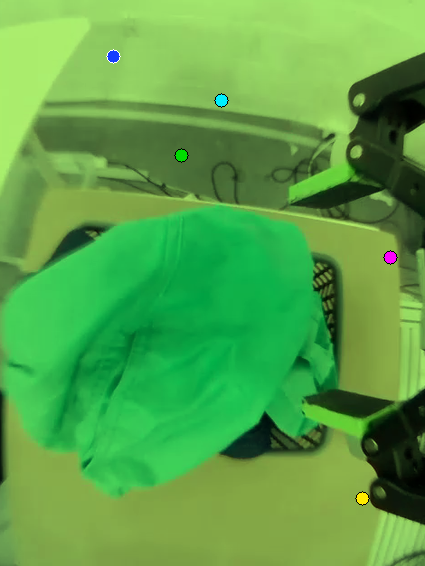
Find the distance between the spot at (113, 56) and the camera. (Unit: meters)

Around 1.2 metres.

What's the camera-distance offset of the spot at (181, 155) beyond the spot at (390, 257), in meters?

Around 1.0 metres.

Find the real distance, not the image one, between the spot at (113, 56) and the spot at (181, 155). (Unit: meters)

Around 0.6 metres.

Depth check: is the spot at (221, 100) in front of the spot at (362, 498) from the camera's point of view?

Nope.

